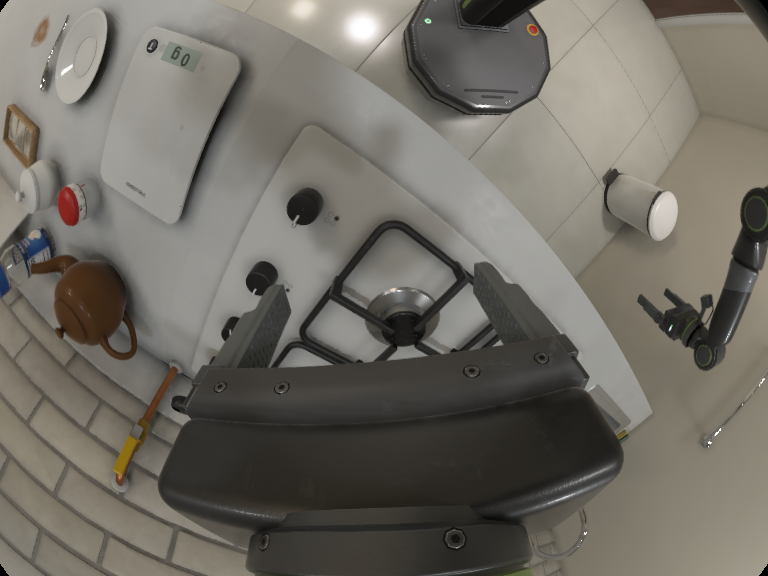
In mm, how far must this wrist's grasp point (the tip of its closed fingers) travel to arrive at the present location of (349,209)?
164

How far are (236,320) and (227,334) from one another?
0.02 metres

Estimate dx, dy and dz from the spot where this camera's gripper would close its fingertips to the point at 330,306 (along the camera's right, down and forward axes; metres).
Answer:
(-0.067, 0.024, 0.203)

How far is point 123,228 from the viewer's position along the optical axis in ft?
0.97

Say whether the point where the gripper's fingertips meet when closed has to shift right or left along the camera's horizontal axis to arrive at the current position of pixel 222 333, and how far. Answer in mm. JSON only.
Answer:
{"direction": "left", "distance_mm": 225}

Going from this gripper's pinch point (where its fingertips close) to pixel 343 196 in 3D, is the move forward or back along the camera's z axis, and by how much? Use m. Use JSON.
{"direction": "forward", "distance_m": 0.128}

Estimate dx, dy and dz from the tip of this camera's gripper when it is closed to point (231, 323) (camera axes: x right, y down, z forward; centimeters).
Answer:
(-21.1, 5.0, 19.5)

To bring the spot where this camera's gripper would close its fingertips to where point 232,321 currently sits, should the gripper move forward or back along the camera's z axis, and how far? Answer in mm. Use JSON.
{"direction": "forward", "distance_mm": 198}

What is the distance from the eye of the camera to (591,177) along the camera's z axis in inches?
43.72

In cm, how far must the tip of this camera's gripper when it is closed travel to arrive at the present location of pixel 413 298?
19.9

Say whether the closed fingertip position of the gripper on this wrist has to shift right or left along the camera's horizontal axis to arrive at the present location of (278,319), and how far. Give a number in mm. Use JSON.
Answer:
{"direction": "left", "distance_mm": 54}

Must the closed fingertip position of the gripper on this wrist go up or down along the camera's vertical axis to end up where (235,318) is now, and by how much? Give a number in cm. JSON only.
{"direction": "down", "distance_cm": 4.4}

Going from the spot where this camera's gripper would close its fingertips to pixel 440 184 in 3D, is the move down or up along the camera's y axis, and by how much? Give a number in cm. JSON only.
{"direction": "up", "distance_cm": 11.3}

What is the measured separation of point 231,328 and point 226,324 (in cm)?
1.4

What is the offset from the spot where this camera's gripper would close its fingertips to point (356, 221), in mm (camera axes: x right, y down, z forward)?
(-28, -73, 144)

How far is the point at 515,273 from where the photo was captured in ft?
1.16

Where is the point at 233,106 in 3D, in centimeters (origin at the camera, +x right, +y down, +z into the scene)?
(-16.3, -19.7, 23.5)

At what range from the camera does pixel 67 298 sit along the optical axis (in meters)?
0.23

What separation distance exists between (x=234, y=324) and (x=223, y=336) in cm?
2.6

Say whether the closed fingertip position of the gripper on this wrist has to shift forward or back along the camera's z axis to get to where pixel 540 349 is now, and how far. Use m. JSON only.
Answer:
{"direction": "back", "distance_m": 0.092}
